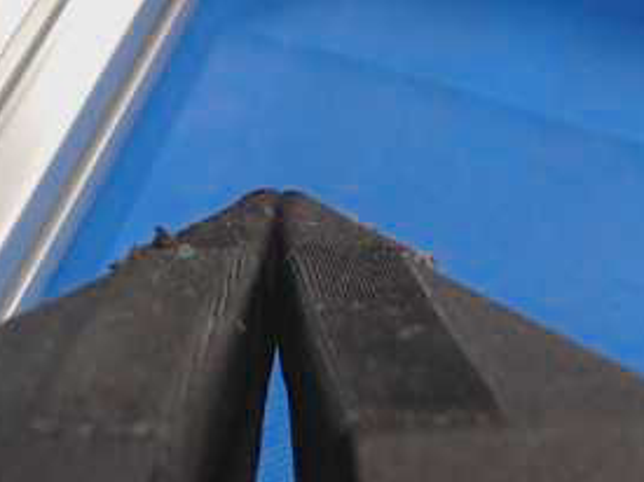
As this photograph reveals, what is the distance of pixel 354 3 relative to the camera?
294 mm

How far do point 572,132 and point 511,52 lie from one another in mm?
23

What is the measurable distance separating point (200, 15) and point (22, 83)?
4.9 centimetres

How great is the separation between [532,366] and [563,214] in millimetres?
178

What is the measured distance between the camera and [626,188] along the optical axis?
0.269 m

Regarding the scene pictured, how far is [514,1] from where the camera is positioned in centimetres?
29.8

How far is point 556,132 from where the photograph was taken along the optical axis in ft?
0.905

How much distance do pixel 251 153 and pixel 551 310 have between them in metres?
0.060

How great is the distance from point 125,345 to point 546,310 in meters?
0.168

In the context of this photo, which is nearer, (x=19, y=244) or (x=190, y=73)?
(x=19, y=244)

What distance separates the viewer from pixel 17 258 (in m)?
0.231

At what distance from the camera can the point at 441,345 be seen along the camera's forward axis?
9.2cm

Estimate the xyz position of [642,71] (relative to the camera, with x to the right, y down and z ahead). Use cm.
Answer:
(6.2, -3.3, 28.8)

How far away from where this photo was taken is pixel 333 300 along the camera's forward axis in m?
0.104

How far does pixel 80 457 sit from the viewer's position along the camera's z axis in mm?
72

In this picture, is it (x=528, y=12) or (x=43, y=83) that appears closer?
(x=43, y=83)

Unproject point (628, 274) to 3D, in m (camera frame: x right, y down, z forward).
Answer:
(0.052, 0.006, 0.256)

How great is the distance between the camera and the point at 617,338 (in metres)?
0.248

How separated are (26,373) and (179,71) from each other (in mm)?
198

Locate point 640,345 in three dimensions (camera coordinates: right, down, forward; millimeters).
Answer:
(52, 17, 247)
